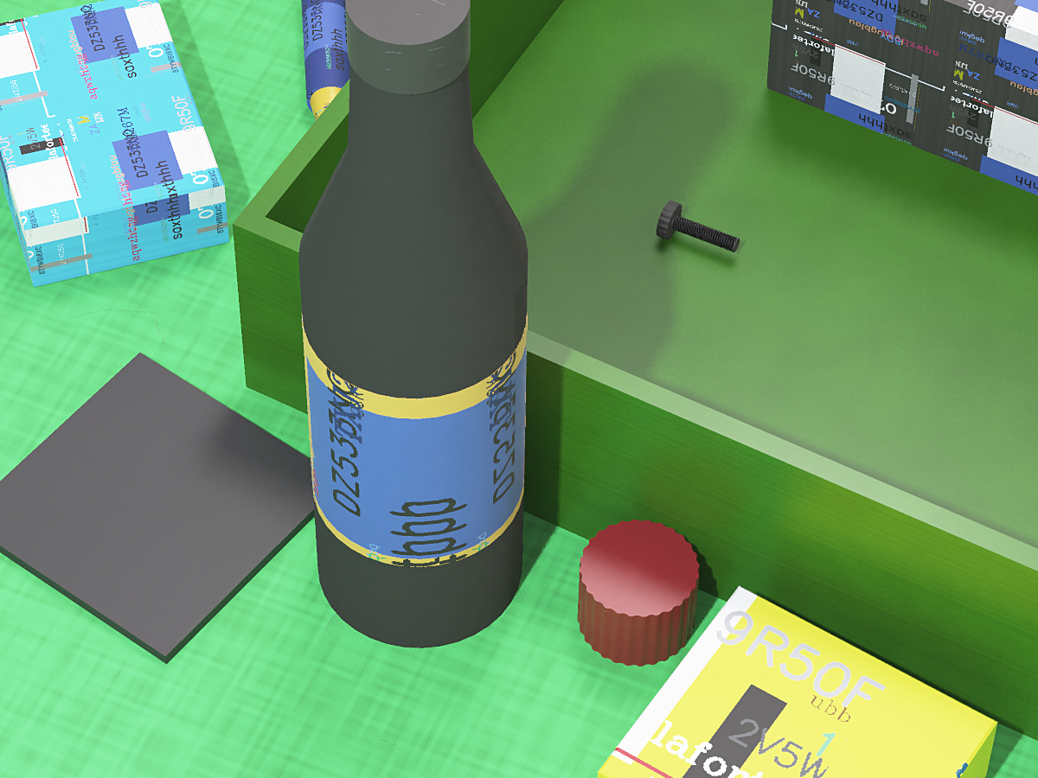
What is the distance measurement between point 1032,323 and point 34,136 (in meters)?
0.316

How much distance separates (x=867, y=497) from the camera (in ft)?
3.034

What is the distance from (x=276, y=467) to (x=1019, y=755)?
9.23 inches

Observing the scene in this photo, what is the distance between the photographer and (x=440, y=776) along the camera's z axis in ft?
3.137

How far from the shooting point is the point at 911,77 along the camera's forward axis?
1080 mm

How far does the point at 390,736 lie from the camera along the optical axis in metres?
0.964

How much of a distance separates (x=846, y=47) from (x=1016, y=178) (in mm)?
69

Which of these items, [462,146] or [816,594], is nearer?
[462,146]

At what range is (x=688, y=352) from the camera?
1049 mm

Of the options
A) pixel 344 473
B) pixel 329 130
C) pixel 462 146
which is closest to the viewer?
pixel 462 146

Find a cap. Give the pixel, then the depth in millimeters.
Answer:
[637, 592], 966 millimeters

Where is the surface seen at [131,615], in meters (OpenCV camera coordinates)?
(-0.112, 0.065, 0.985)

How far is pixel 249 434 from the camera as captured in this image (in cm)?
102.6

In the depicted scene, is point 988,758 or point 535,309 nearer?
point 988,758

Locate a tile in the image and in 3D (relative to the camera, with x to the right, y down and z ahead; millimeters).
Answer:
(153, 506), at (-108, 35, 1009)

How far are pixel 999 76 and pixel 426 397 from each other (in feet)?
0.850

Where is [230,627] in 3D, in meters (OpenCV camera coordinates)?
(-0.083, 0.069, 0.987)

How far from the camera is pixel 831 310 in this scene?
1.060 m

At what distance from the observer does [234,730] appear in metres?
0.965
